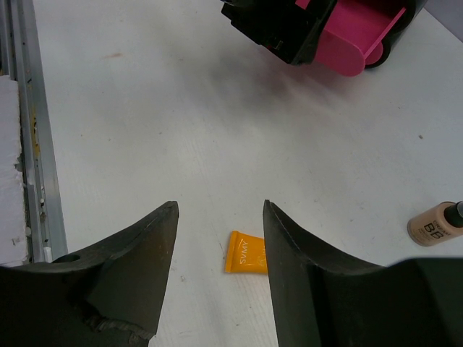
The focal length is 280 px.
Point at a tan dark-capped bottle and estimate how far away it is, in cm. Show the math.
Position in the image: (432, 224)
Opposite edges: (431, 207), (444, 241)
Apparent size = sqrt((444 - 431)^2 + (241 - 207)^2) = 36 px
Physical size ≈ 3.8 cm
Depth = focal length * physical size / apparent size = 280 * 3.8 / 36 = 29.6 cm
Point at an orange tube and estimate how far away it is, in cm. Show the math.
Position in the image: (244, 255)
Opposite edges: (246, 272), (247, 235)
Apparent size = sqrt((247 - 246)^2 + (272 - 235)^2) = 37 px
Physical size ≈ 3.9 cm
Depth = focal length * physical size / apparent size = 280 * 3.9 / 37 = 29.5 cm
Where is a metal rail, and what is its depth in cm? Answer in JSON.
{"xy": [32, 144], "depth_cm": 36.7}
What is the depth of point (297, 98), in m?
0.423
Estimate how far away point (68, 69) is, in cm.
42.4
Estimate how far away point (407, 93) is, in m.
0.442
